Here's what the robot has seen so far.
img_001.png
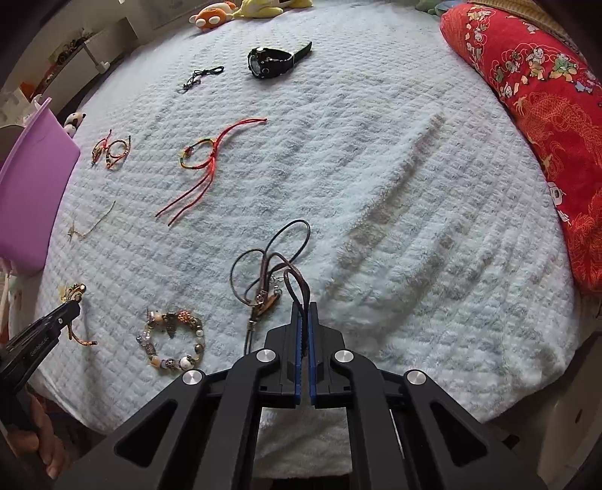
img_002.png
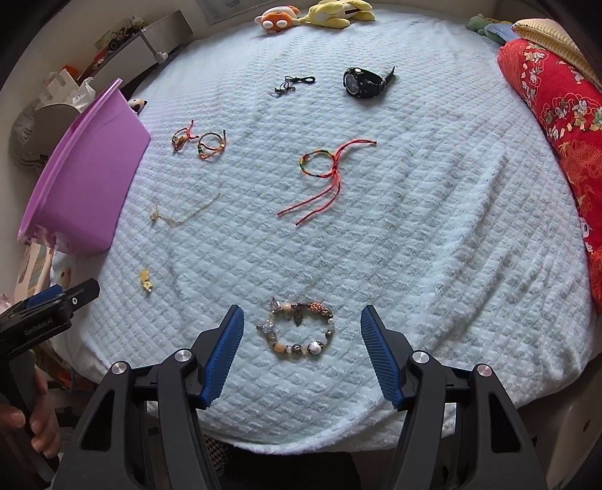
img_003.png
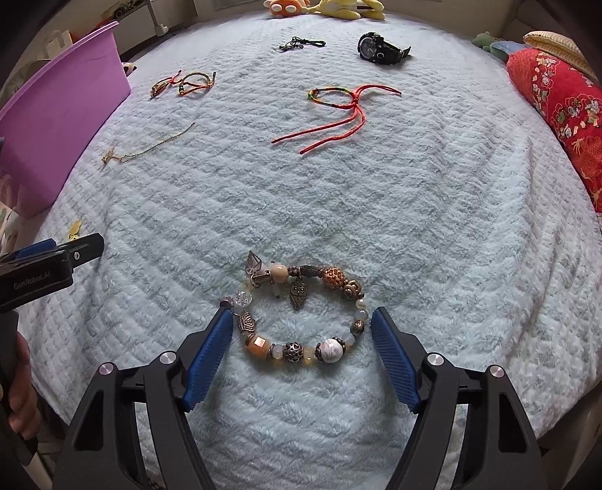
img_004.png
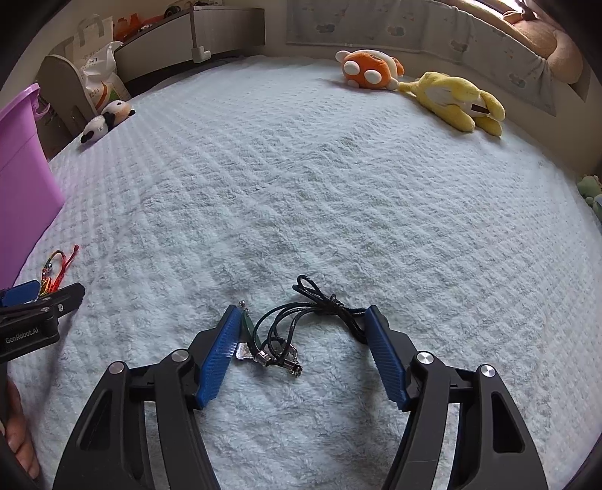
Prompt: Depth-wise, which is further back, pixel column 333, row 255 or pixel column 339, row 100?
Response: pixel column 339, row 100

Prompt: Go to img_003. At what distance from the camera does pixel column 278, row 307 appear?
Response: 119 millimetres

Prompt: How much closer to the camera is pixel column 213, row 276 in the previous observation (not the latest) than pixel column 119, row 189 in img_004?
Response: 54 millimetres

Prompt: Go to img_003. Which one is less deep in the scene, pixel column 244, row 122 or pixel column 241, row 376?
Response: pixel column 241, row 376

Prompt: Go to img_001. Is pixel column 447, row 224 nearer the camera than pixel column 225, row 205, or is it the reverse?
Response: pixel column 447, row 224

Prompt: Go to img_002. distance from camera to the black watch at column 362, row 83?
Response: 287 millimetres

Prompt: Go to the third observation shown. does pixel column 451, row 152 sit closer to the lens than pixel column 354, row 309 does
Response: no

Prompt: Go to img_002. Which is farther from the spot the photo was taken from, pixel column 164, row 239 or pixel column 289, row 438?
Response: pixel column 164, row 239

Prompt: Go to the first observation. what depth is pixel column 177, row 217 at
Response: 204 millimetres

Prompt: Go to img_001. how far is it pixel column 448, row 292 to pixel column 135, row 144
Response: 435 millimetres

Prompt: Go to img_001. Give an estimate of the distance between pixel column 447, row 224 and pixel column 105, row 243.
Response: 369 millimetres

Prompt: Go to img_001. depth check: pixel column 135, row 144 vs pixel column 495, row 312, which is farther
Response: pixel column 135, row 144

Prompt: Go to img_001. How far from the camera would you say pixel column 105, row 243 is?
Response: 209 millimetres

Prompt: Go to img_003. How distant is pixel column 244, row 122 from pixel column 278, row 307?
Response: 162 millimetres

